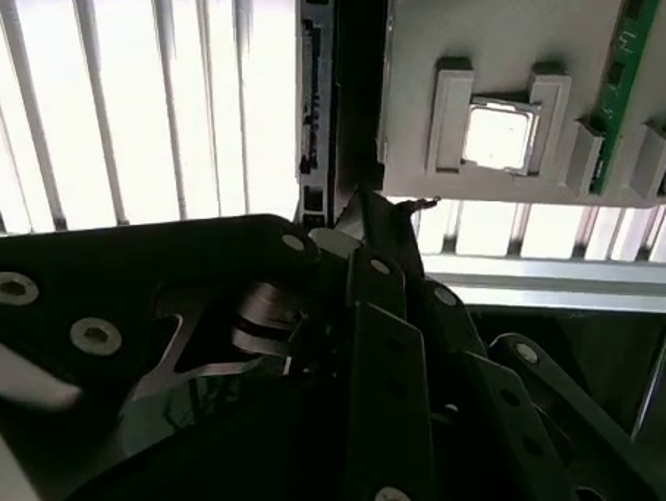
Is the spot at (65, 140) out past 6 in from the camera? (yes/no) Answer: Yes.
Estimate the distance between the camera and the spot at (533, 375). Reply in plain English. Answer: I'd estimate 4.4 in.
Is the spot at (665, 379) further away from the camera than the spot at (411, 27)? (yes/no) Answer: Yes.
